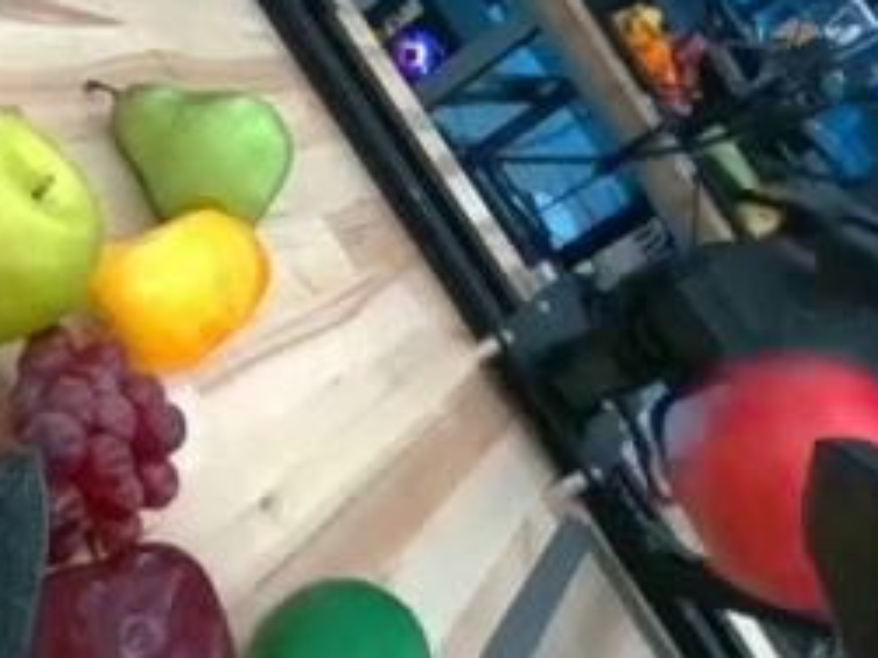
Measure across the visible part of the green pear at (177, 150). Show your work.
Physical size ~ 8.2 cm
Edges: (115, 148), (290, 155)
Size in pixels = sqrt((290 - 115)**2 + (155 - 148)**2) = 175 px
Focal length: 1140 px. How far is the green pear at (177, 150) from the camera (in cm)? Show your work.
Distance from the camera = focal length * physical size / size in pixels = 1140 * 8.2 / 175 = 53.4 cm
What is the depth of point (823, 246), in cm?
42.1
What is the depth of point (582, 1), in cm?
207.4
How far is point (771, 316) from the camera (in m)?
0.692
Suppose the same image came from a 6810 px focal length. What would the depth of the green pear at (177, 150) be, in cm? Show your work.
Distance from the camera = focal length * physical size / size in pixels = 6810 * 8.2 / 175 = 319.1 cm
